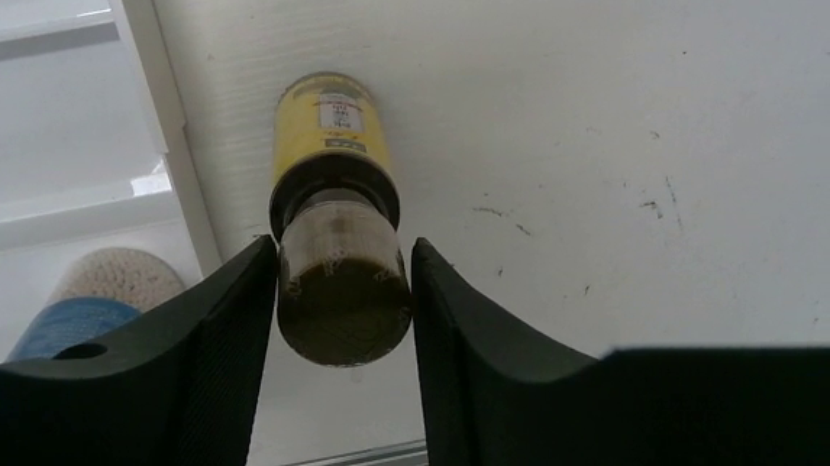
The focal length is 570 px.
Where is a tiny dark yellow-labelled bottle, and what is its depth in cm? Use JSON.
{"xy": [345, 295], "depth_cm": 12.0}
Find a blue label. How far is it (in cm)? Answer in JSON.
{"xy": [68, 323], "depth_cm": 21.1}
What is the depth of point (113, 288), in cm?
23.7
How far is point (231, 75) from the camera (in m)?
0.243
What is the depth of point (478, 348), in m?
0.079
